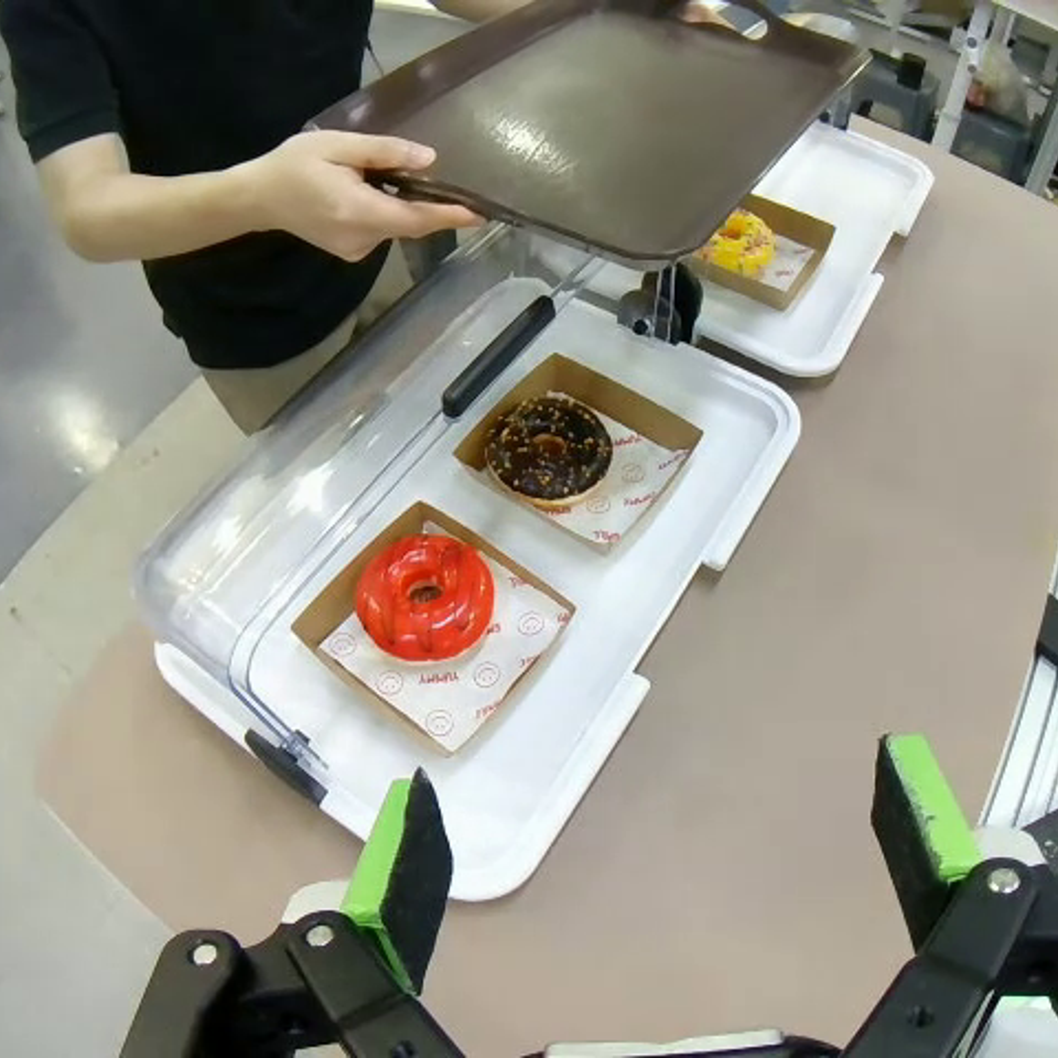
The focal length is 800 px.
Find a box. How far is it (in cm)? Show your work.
Location: (461, 706)
Edges: (355, 559), (514, 689)
Size in pixels = √((514 − 355)² + (689 − 559)²) = 205 px
Actual size ≈ 13.9 cm
Distance = focal length × actual size ÷ size in pixels = 800 × 13.9 ÷ 205 = 54.2 cm
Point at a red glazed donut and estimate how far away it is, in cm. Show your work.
Location: (426, 589)
Edges: (355, 598), (492, 598)
Size in pixels = 492 − 355 = 137 px
Actual size ≈ 9.0 cm
Distance = focal length × actual size ÷ size in pixels = 800 × 9.0 ÷ 137 = 52.6 cm
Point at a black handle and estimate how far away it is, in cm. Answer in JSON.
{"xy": [538, 314], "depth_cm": 42.0}
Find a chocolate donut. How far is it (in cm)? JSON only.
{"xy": [549, 446], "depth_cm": 58.6}
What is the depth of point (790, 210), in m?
0.756
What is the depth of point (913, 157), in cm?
89.7
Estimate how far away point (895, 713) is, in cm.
51.9
